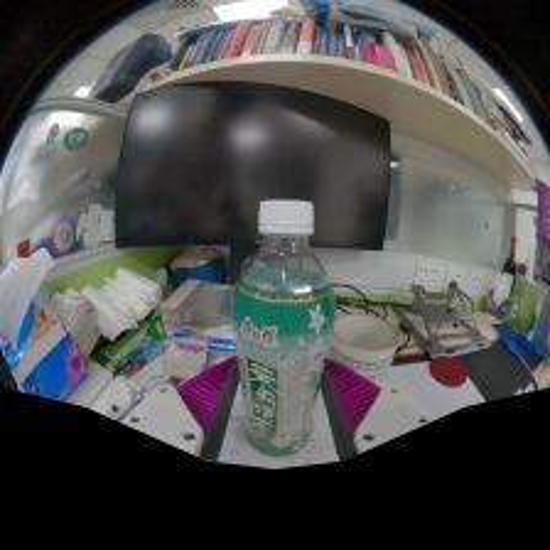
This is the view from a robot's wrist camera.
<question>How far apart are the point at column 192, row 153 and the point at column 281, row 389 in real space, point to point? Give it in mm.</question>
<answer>363 millimetres.</answer>
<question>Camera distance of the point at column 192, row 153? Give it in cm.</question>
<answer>30.4 centimetres.</answer>
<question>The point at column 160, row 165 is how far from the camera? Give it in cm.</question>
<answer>29.8 centimetres.</answer>
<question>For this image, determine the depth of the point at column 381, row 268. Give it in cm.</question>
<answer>49.5 centimetres.</answer>
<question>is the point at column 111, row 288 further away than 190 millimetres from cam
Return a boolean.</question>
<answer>True</answer>
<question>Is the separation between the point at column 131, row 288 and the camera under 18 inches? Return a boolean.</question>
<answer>True</answer>
